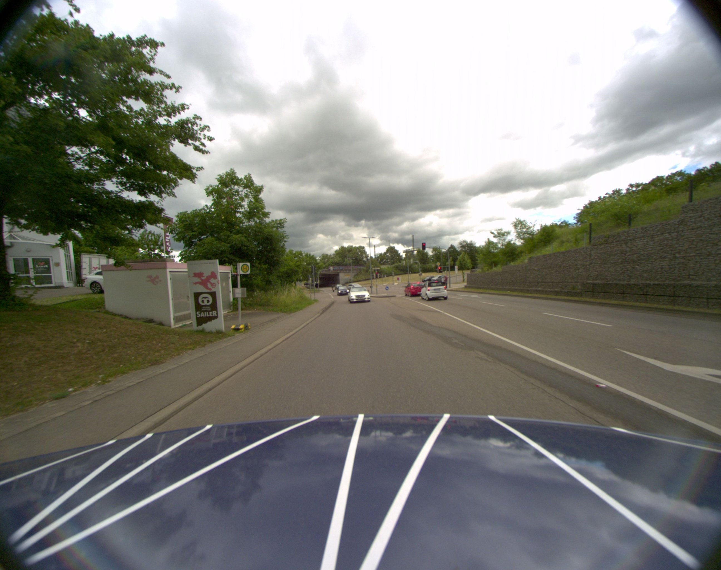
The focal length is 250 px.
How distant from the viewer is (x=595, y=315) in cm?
1008

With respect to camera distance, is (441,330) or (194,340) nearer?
(194,340)

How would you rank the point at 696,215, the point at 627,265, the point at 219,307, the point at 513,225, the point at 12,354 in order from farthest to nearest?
the point at 513,225, the point at 627,265, the point at 696,215, the point at 219,307, the point at 12,354

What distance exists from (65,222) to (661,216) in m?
21.0

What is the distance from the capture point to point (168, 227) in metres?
7.70

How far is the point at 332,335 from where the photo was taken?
8.82 meters

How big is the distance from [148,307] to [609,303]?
66.5ft

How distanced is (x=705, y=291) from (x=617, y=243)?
4466 mm

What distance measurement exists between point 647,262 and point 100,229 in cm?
1854

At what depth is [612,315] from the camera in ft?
32.5

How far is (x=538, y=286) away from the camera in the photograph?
18190 millimetres

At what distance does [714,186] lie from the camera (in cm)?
1249

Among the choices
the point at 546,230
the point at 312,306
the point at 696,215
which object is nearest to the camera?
the point at 696,215

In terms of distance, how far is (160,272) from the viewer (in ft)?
32.5

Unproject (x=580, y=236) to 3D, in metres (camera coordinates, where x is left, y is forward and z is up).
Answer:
(-15.99, 18.56, 3.73)

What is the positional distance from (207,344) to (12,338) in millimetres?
3476

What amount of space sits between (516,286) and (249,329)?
2074 cm

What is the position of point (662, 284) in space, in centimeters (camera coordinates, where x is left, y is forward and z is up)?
(-1193, 1006, 13)

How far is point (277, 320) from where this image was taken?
12.9 m

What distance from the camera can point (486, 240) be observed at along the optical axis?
3015 cm

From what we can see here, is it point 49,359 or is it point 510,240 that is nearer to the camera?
point 49,359

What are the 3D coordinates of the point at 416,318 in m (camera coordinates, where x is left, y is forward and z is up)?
(-2.60, 11.94, -1.45)

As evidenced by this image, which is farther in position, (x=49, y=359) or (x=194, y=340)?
(x=194, y=340)
